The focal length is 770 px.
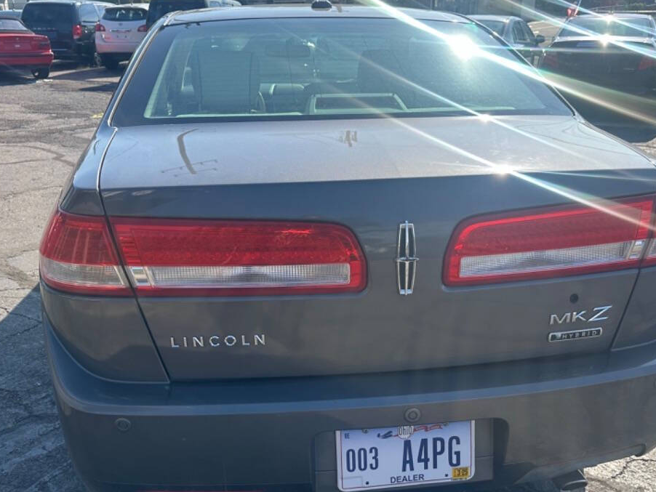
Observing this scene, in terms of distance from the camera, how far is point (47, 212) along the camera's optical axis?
646 cm

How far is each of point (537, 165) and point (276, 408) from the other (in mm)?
962

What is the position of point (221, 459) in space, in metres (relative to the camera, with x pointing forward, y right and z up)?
(2.01, -0.28, -0.56)

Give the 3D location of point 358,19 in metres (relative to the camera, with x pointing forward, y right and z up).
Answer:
(3.40, 0.14, 0.99)

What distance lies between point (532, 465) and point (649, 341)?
50cm

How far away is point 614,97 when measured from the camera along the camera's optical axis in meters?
12.0

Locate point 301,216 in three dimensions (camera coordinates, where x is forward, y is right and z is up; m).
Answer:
(1.94, -0.07, 0.07)

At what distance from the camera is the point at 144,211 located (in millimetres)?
1970

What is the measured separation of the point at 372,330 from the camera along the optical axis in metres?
2.00

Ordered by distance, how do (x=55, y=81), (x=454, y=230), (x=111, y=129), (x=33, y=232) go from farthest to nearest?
(x=55, y=81), (x=33, y=232), (x=111, y=129), (x=454, y=230)

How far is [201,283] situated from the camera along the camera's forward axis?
1.97m

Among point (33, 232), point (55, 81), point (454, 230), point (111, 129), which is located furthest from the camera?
point (55, 81)

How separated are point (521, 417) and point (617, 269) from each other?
49 cm

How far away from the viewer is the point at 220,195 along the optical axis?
1970mm

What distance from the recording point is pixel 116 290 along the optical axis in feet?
6.55

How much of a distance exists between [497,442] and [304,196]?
34.2 inches

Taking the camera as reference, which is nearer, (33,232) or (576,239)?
(576,239)

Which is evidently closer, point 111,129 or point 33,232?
point 111,129

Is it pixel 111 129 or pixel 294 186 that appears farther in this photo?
pixel 111 129

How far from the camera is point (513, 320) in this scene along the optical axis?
2052 mm

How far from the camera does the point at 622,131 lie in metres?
10.4

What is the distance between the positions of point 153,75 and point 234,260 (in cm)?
129

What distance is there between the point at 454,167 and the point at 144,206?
820 millimetres
